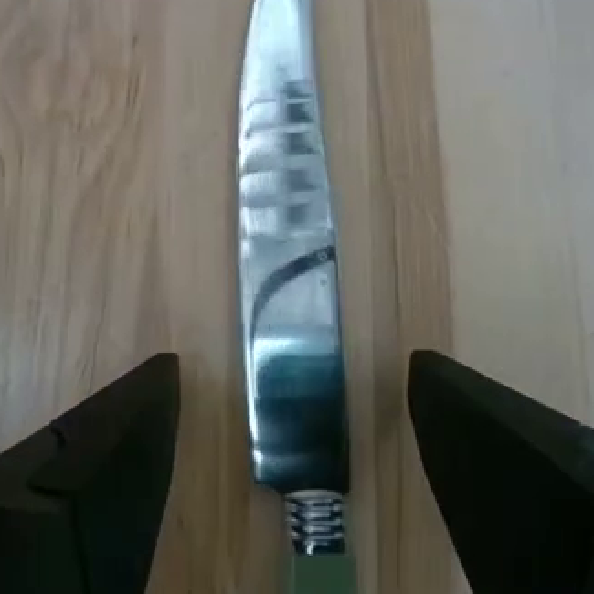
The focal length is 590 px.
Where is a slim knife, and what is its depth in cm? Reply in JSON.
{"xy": [291, 218], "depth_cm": 11.4}
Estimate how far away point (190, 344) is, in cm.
11.5
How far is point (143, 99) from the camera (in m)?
0.125
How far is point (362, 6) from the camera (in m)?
0.134
